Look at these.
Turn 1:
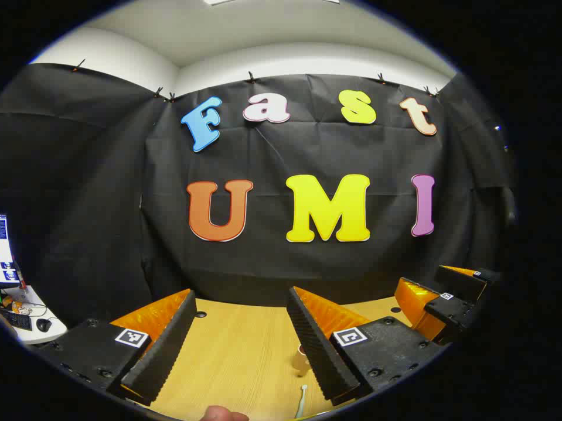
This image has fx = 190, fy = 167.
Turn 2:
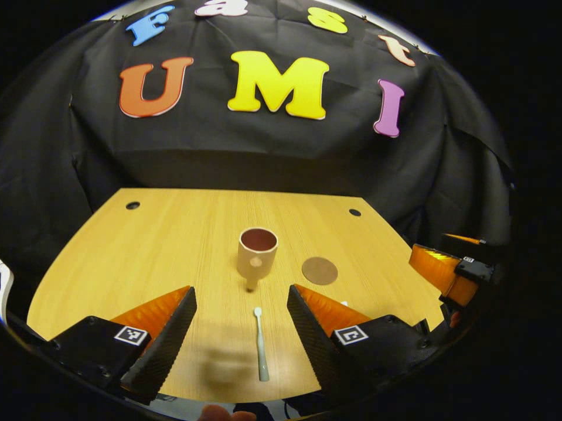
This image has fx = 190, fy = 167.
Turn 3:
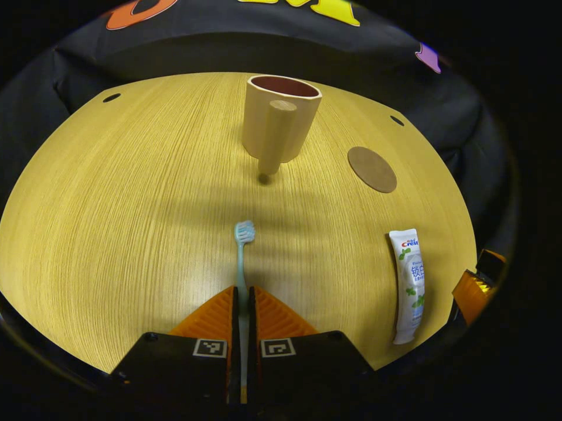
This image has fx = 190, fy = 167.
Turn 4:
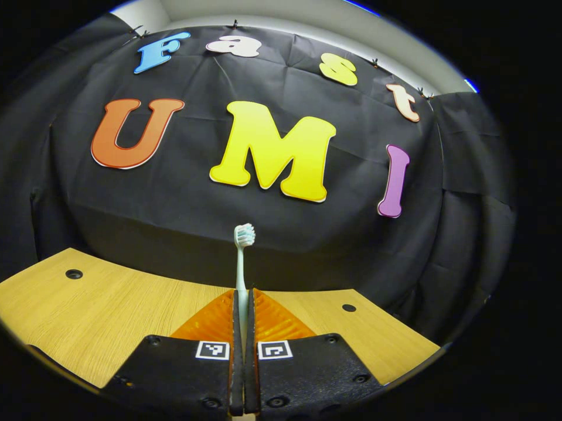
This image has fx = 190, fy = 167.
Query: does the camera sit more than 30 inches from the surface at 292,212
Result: No
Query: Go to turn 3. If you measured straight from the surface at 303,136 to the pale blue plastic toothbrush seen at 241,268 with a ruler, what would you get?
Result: Approx. 6.4 inches
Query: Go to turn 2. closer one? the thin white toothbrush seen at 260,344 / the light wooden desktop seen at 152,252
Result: The thin white toothbrush
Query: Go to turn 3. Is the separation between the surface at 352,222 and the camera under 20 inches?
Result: Yes
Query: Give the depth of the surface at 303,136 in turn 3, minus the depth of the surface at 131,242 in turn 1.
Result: -15.0 inches
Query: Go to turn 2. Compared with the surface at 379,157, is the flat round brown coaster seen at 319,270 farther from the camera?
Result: No
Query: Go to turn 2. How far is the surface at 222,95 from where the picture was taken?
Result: Approx. 18.5 inches
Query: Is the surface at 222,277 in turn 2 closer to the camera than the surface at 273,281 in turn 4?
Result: Yes
